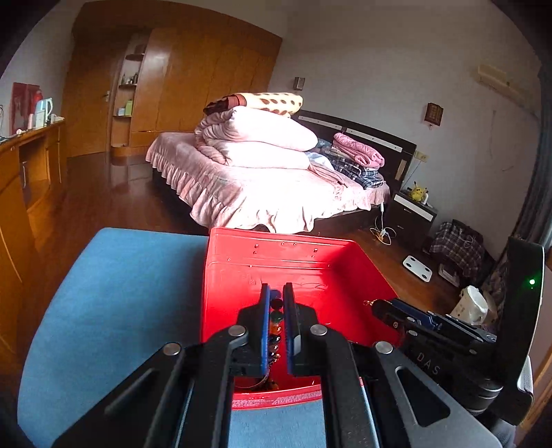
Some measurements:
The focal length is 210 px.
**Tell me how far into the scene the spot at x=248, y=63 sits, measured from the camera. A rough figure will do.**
approx. 273 cm

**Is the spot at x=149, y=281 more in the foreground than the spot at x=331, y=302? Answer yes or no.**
yes

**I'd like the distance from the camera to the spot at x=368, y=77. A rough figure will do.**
approx. 201 cm

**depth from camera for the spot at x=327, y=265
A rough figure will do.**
approx. 38 cm

